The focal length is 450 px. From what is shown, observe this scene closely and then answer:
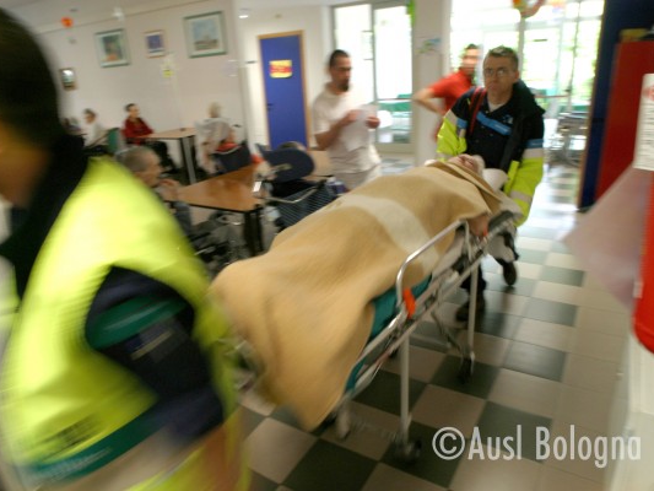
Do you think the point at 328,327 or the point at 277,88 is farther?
the point at 277,88

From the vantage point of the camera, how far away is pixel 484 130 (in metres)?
2.42

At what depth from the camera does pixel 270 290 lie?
3.67ft

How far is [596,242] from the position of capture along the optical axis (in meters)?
1.12

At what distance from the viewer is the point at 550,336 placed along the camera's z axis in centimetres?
261

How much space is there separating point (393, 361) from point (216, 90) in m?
4.99

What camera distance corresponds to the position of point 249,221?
3.06 metres

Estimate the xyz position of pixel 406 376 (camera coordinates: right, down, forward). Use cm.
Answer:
(29, 47, 163)

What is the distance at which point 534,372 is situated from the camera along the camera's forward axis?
2.32 metres

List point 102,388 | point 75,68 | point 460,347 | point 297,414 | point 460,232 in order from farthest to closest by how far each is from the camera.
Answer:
point 75,68, point 460,347, point 460,232, point 297,414, point 102,388

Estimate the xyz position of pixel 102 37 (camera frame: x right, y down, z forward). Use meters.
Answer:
(-3.58, -3.31, 7.07)

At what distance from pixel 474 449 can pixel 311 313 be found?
3.91ft

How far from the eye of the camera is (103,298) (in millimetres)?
601

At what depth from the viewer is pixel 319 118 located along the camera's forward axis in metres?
2.98

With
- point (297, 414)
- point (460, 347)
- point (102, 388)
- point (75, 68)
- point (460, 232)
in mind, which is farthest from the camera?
point (75, 68)

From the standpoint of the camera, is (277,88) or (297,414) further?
(277,88)

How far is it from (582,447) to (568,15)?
7465 millimetres

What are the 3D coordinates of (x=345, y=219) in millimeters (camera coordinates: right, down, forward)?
(57, -83, 1422)

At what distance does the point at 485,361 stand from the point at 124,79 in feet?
23.3

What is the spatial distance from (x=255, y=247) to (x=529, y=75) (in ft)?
21.9

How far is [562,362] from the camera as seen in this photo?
7.81 ft

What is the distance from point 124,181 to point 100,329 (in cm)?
27

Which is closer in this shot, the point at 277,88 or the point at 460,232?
the point at 460,232
